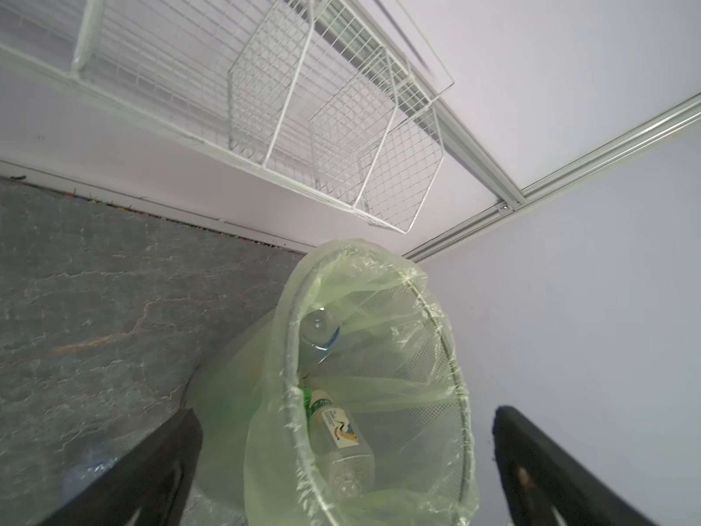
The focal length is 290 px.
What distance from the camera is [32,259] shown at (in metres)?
0.335

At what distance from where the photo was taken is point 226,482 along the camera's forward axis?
32.1cm

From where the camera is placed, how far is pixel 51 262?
0.346 meters

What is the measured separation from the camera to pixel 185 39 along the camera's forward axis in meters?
0.302

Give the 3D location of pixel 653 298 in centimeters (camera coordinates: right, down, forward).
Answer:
(55.5, 6.0, 56.2)

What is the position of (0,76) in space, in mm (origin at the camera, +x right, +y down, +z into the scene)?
(-361, -179, 290)

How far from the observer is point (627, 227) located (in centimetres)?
60.4

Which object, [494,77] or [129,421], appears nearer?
[129,421]

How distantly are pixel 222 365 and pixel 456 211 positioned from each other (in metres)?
0.615

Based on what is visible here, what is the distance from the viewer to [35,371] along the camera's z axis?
0.305 meters

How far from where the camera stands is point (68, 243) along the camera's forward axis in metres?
0.365

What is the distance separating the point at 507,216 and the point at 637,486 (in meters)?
0.524

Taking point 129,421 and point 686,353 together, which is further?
point 686,353

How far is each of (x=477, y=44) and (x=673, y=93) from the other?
0.436 meters

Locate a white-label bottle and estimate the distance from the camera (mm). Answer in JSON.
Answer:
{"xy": [338, 433], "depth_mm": 374}

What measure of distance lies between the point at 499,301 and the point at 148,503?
773mm

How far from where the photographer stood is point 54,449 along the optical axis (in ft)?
0.968

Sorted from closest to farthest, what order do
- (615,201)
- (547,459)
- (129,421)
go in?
(547,459), (129,421), (615,201)
